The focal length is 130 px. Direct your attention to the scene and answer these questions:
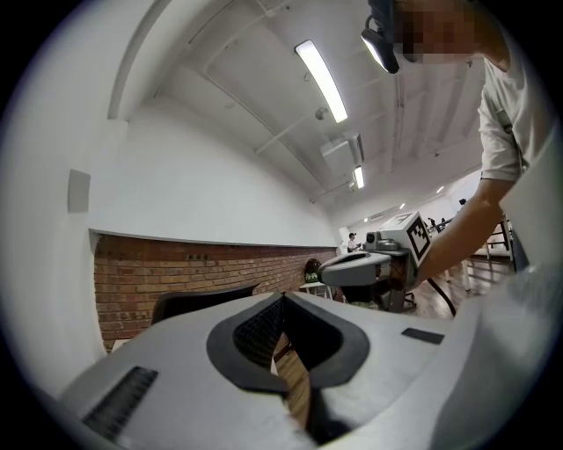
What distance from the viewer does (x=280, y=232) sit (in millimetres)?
2164

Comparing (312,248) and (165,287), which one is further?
(312,248)

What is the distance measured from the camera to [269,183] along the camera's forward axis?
2.42 m

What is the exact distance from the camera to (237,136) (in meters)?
2.02

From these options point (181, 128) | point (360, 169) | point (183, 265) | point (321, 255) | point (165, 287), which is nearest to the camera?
point (165, 287)

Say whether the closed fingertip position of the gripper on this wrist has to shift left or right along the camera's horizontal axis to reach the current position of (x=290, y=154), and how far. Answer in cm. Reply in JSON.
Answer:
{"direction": "right", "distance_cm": 14.9}

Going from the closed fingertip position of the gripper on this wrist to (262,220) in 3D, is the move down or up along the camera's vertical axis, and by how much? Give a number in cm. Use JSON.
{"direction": "up", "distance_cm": 12.4}

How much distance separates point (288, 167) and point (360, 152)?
1640 millimetres

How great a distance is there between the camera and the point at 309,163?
326.2cm

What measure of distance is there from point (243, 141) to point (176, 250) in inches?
83.60

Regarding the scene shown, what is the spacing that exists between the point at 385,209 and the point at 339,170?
9.362 ft

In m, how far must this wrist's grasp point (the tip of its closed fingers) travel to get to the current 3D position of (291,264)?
2.25

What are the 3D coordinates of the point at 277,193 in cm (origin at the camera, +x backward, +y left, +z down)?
(-253.3, 11.5, -61.0)

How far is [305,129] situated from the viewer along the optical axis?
232.4cm

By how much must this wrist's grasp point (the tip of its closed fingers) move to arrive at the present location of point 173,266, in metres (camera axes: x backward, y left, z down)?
(-0.767, 0.904, 0.289)

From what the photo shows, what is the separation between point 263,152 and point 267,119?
0.64 m

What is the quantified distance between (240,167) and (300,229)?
168.9cm

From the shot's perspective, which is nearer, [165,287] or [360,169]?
[165,287]

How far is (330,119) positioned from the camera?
2151 mm

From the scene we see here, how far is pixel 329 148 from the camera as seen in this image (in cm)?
227.2

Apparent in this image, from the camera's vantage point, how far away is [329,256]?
13.677 ft

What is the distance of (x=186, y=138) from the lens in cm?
118.0

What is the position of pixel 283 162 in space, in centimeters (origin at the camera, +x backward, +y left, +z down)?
(-283.8, -0.5, -143.1)

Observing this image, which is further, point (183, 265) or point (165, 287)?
point (183, 265)

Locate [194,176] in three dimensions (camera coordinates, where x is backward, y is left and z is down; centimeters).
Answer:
(-119.8, 93.1, -51.5)

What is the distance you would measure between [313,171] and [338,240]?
2855 millimetres

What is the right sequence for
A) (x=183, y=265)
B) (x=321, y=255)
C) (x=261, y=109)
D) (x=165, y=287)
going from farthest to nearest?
(x=321, y=255) → (x=261, y=109) → (x=183, y=265) → (x=165, y=287)
